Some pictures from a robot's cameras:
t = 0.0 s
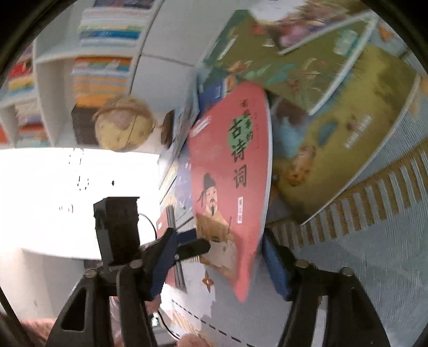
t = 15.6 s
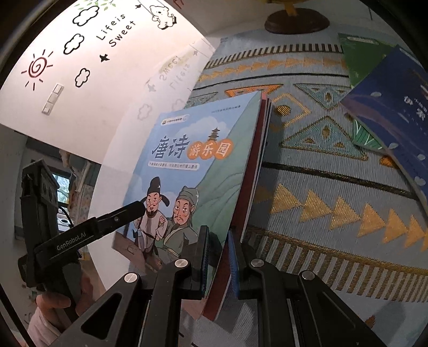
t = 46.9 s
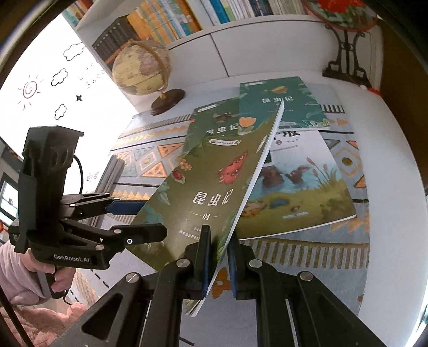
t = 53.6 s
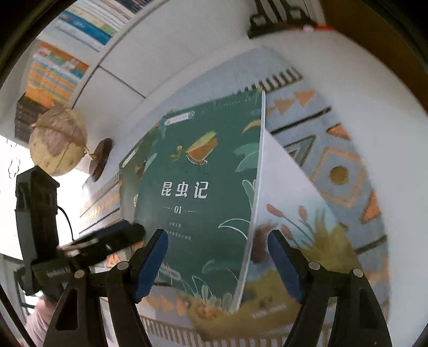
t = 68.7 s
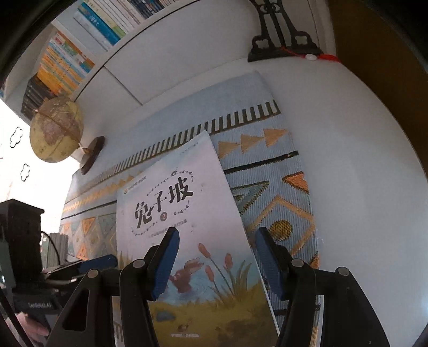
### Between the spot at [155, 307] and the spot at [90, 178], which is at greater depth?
The spot at [90, 178]

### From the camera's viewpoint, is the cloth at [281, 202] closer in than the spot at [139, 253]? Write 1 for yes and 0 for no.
1

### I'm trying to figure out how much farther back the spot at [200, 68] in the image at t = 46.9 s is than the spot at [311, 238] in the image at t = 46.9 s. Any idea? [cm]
28.1 cm

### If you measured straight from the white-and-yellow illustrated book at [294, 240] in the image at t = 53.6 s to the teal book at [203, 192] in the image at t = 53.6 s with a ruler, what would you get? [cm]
9.3 cm

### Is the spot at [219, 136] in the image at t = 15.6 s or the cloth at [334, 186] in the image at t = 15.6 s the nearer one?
The cloth at [334, 186] in the image at t = 15.6 s

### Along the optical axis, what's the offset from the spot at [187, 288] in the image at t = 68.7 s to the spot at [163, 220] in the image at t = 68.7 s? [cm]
4.3 cm

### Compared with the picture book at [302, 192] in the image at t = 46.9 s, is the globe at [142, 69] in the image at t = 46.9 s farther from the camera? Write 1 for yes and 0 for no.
1

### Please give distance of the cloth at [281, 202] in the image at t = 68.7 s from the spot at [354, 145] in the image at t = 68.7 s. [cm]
10.5 cm

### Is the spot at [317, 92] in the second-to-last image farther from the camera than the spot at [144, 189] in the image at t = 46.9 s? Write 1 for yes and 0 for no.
0

